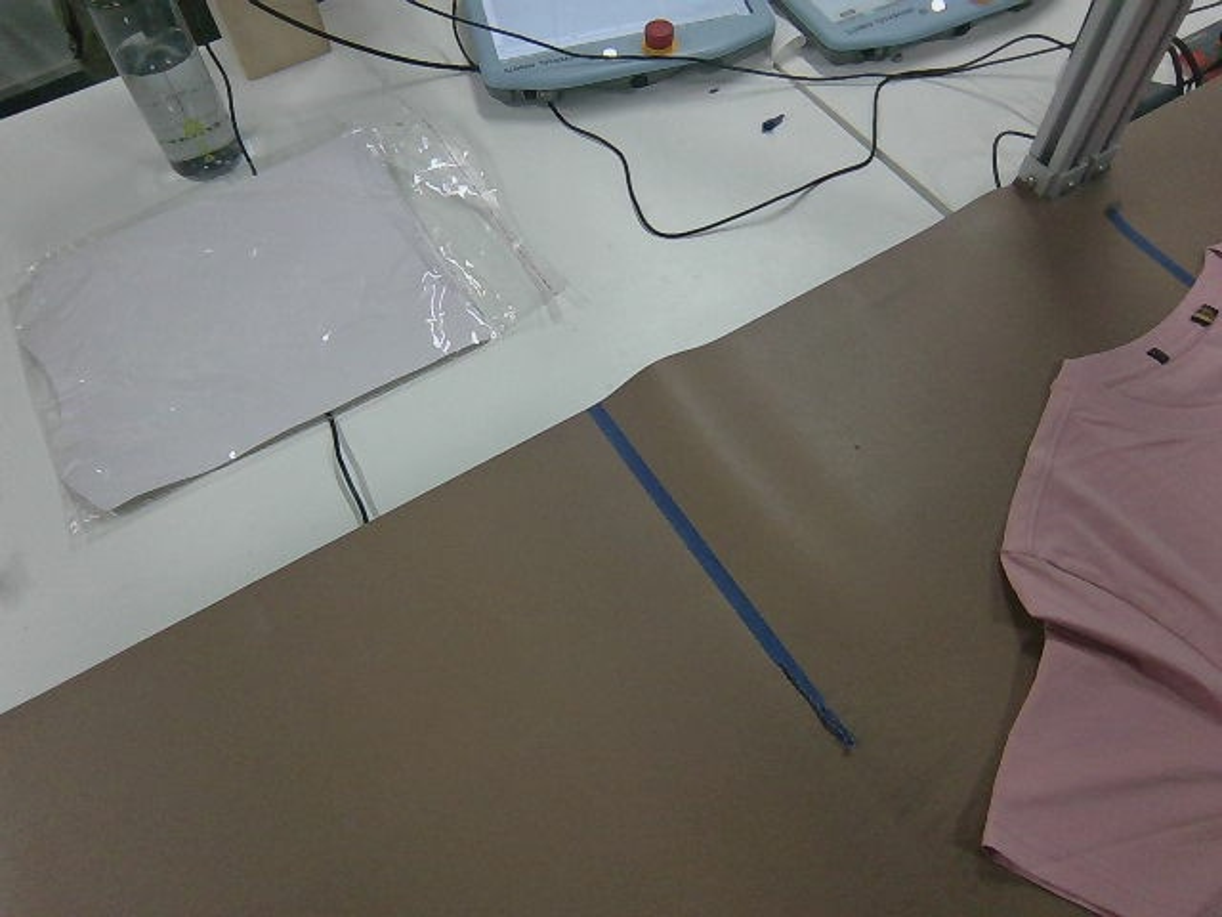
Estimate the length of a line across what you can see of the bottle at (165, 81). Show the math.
Real size ≈ 7.1 cm
Opposite edges: (132, 98), (205, 61)
Size in pixels = √((205 - 132)² + (98 - 61)²) = 82 px
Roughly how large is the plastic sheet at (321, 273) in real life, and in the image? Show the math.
Real size ≈ 42.2 cm
Opposite edges: (39, 406), (497, 192)
Size in pixels = √((497 - 39)² + (406 - 192)²) = 506 px
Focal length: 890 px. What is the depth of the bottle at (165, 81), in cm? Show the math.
Depth = focal length × real size / size in pixels = 890 × 7.1 / 82 = 77.1 cm
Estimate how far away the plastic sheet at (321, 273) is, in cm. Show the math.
Depth = focal length × real size / size in pixels = 890 × 42.2 / 506 = 74.2 cm
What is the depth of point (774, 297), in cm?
74.8
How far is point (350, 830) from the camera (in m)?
0.442
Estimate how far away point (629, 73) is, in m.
0.868
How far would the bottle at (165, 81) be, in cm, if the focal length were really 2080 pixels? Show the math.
Depth = focal length × real size / size in pixels = 2080 × 7.1 / 82 = 180.1 cm
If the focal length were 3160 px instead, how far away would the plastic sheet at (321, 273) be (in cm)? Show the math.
Depth = focal length × real size / size in pixels = 3160 × 42.2 / 506 = 263.5 cm
